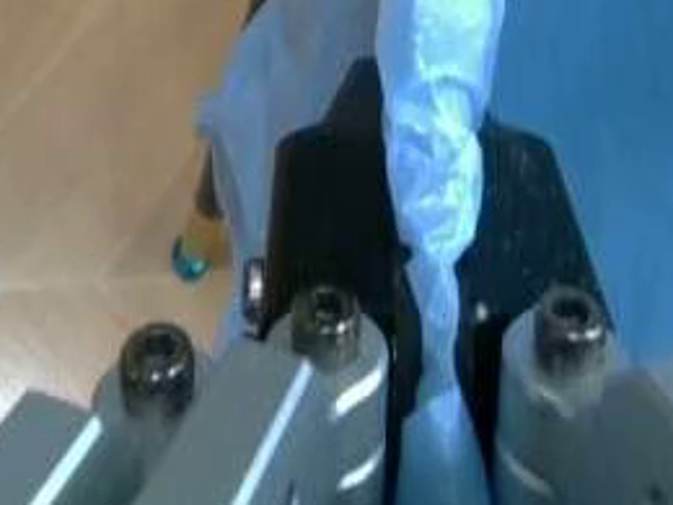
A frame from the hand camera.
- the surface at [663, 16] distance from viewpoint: 21.2 centimetres
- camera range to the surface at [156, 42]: 80.3 centimetres
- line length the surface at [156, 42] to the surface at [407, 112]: 74.0 centimetres
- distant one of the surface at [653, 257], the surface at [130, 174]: the surface at [130, 174]
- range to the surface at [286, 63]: 16.4 centimetres
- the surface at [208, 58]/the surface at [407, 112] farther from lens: the surface at [208, 58]
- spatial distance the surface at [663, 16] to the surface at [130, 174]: 62.2 centimetres
